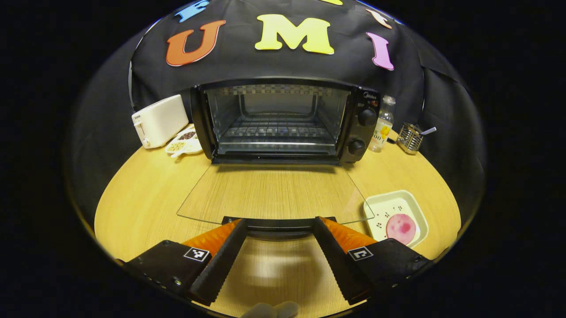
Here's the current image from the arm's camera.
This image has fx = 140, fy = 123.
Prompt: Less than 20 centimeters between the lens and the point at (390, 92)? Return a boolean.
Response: False

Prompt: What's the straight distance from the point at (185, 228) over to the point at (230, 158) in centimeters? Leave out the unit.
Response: 17

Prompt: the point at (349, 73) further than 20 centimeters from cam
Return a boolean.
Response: True

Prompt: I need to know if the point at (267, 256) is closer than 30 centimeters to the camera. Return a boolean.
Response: True

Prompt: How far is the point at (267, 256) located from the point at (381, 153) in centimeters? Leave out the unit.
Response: 41

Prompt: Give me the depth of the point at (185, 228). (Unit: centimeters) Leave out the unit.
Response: 17

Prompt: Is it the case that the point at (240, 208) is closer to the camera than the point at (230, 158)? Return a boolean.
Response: True

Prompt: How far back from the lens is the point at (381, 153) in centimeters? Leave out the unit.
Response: 34

